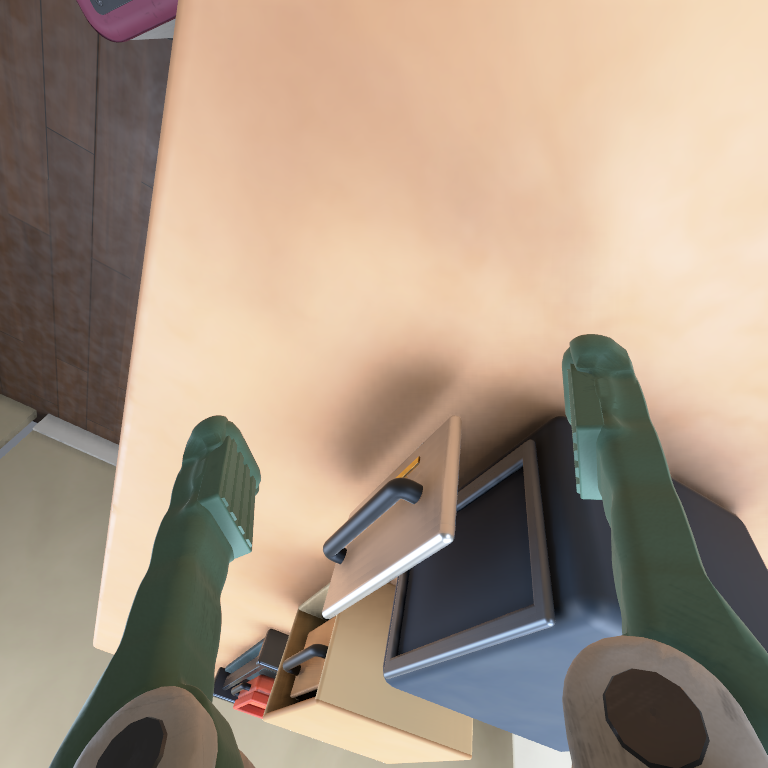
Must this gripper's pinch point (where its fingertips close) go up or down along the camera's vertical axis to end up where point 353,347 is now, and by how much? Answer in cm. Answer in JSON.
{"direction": "up", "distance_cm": 2.6}

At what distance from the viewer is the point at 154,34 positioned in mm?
639

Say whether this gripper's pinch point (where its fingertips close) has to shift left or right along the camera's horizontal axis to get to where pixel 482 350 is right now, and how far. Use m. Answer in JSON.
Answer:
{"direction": "right", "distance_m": 0.037}

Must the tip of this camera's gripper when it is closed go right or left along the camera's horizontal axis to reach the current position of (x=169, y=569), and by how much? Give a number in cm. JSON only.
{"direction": "left", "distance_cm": 4.9}

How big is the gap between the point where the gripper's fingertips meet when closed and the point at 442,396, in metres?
0.07

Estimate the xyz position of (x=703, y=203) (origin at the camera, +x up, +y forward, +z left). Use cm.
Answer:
(5.5, 12.7, -9.7)

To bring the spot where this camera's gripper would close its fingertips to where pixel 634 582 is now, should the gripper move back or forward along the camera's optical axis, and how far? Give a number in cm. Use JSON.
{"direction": "back", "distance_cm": 7.5}

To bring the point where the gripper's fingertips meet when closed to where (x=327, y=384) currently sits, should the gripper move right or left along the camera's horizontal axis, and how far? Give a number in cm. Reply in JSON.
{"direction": "left", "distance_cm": 3.2}

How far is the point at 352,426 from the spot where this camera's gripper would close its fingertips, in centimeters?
9.1

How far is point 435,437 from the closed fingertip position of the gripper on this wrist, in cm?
4.9

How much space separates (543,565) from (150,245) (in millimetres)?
196

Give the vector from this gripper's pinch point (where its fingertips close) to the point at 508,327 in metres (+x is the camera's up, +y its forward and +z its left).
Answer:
(0.032, 0.032, -0.045)

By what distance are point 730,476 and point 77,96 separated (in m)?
1.25

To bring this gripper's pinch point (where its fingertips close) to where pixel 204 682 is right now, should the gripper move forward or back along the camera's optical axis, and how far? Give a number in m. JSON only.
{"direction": "back", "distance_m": 0.058}

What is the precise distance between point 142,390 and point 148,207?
99.6 cm

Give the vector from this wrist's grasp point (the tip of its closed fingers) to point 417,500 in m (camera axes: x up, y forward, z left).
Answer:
(-0.034, 0.022, -0.008)

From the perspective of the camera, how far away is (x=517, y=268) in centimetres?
15.1

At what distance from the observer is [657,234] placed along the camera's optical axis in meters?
0.14

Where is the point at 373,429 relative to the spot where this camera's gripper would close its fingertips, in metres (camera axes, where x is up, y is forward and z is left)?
(-0.014, 0.086, 0.010)

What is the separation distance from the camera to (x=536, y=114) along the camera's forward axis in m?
0.12
